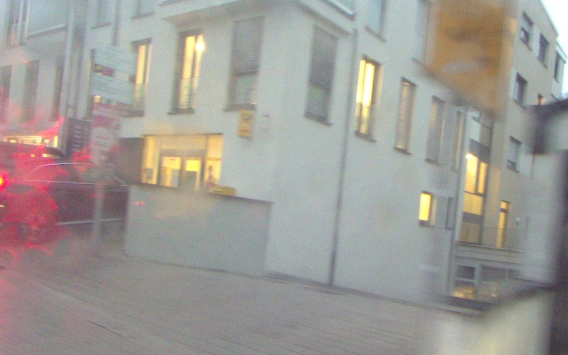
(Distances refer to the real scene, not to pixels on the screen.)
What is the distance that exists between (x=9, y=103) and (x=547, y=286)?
2469 centimetres

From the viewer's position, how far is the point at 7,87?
25903 millimetres

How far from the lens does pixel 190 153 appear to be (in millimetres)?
16629

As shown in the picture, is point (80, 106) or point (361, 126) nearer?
point (361, 126)

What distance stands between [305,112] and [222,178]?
2921mm

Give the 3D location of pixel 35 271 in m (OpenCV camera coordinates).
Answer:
(-3.87, 1.44, 8.67)

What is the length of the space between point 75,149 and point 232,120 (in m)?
7.16

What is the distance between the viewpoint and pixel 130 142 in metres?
18.3

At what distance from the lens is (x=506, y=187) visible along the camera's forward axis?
26109 mm

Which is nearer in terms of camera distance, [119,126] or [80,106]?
[119,126]

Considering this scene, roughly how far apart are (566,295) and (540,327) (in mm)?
567

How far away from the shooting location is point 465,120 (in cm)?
466

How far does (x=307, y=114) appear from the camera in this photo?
15.1m

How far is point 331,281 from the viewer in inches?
630

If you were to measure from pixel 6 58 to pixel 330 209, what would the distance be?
17.5 metres

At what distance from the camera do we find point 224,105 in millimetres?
15670

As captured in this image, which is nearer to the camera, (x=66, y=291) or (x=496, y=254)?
(x=66, y=291)

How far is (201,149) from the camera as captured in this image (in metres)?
16.3

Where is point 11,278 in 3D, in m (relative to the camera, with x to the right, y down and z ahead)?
(-3.91, 1.42, 8.02)

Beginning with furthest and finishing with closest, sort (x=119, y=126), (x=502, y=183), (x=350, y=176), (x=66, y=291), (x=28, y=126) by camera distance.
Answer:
(x=502, y=183) > (x=28, y=126) > (x=350, y=176) > (x=119, y=126) > (x=66, y=291)

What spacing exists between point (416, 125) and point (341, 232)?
577 centimetres

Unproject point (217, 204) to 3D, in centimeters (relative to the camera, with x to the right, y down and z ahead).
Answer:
(-152, 61, 1260)

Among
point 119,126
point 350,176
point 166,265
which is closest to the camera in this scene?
point 119,126
